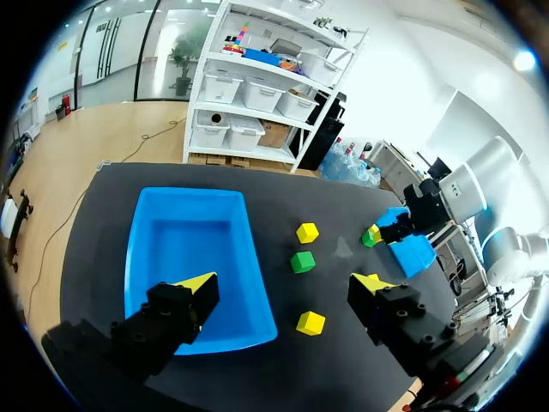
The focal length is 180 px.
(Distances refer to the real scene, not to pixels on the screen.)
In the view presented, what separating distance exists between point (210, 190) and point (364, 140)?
266.4cm

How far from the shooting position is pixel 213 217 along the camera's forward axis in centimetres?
30.5

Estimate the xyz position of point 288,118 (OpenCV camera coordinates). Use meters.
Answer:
(0.050, -0.794, 1.435)

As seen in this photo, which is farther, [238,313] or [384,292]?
[238,313]

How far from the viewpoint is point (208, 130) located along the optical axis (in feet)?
4.200

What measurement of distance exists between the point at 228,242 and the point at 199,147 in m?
1.381

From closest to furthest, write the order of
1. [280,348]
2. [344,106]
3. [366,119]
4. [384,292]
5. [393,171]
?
1. [384,292]
2. [280,348]
3. [344,106]
4. [366,119]
5. [393,171]

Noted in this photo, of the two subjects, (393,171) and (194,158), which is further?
(393,171)

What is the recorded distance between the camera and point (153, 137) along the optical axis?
142.0 cm

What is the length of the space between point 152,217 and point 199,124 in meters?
1.240

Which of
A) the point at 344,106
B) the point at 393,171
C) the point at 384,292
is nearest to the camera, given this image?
the point at 384,292

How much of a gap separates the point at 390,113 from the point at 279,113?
6.156 feet

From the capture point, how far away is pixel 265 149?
1.738 m

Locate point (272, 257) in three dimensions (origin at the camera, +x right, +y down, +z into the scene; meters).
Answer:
(-0.019, 0.087, 0.319)

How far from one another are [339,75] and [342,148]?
0.903 m

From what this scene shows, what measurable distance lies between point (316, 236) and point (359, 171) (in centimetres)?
165.8

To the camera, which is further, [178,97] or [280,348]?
[178,97]

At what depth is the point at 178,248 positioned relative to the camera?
0.828ft

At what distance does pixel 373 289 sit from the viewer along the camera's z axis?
0.078 metres

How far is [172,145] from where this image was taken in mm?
1465

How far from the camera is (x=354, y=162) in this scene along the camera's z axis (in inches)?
72.30

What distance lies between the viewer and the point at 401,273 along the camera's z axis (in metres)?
0.432

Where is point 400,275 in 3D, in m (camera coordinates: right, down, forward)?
(0.342, 0.193, 0.422)
